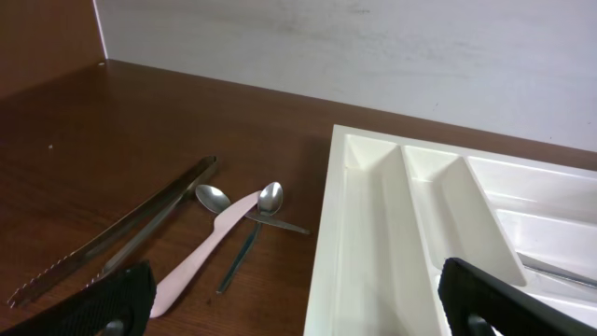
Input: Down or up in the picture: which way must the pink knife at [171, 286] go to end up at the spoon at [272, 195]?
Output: up
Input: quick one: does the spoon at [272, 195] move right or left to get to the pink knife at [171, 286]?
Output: left
